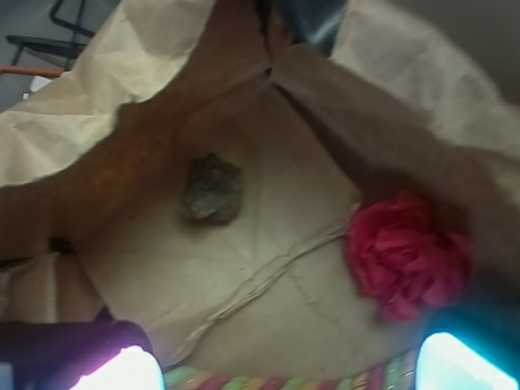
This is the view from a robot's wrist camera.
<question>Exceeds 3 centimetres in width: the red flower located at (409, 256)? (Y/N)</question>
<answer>Y.</answer>
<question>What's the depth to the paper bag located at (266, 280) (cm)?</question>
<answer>20.7 centimetres.</answer>
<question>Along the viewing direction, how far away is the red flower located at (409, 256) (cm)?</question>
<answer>Maybe 16.7 centimetres.</answer>
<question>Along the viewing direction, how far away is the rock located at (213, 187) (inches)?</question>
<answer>Roughly 7.4 inches from the viewpoint.</answer>
